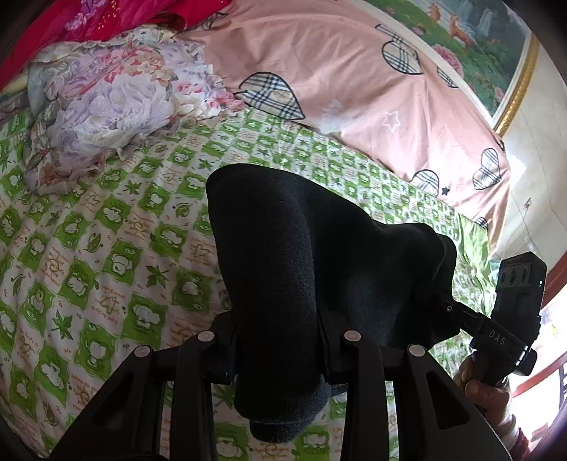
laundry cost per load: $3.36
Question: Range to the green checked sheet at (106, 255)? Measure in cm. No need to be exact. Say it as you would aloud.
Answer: Seventeen centimetres

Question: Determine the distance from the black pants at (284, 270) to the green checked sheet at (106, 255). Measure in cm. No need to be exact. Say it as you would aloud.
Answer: Nineteen centimetres

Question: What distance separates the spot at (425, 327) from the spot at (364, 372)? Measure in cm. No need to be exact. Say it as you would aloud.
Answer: Fifteen centimetres

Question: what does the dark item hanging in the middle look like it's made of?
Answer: soft fabric

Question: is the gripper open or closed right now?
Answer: closed on the dark cloth

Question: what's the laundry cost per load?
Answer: It's $3.36 per load.

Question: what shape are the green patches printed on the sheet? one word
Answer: square

